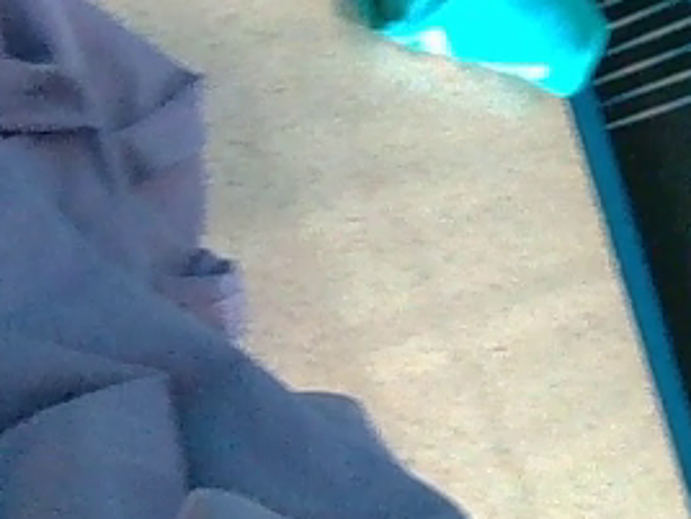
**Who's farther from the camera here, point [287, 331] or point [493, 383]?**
point [493, 383]

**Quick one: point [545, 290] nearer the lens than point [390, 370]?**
nope

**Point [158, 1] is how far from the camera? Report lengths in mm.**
approx. 476 mm

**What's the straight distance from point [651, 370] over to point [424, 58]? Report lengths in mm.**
approx. 305 mm

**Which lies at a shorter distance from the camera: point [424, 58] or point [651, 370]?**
point [424, 58]

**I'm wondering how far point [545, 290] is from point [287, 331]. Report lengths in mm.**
approx. 245 mm

